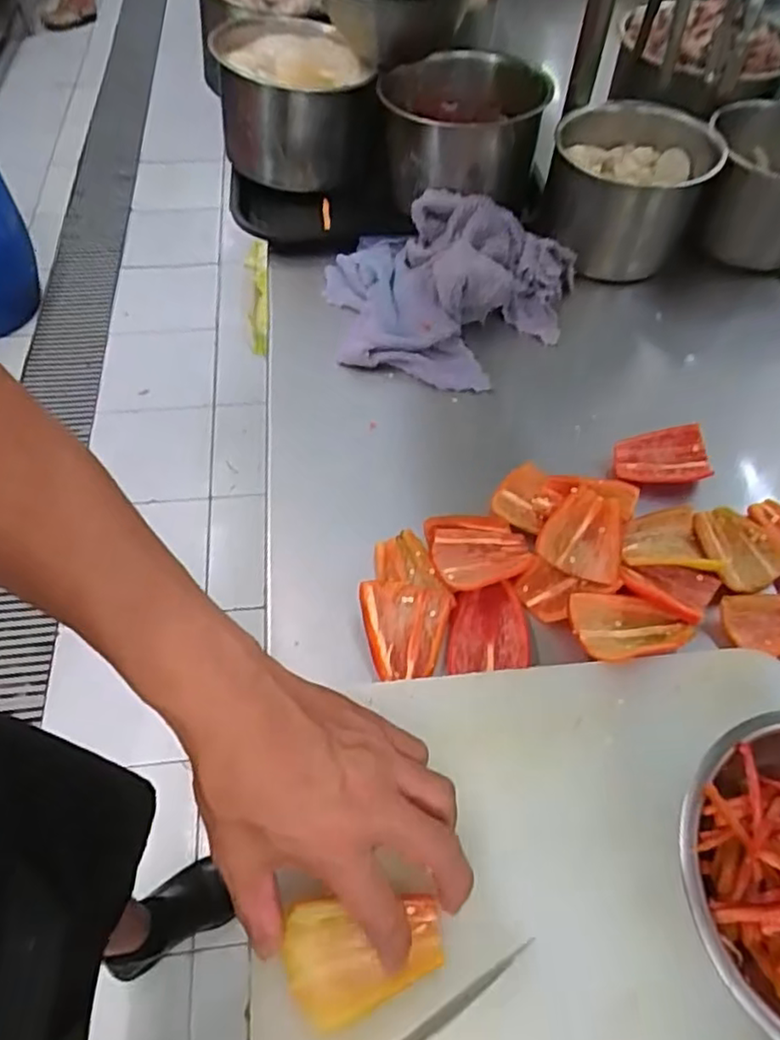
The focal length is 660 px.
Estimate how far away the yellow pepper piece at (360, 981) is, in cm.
32.4
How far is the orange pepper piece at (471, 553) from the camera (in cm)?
47.0
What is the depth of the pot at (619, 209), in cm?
65.9
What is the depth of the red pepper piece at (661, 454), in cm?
52.8
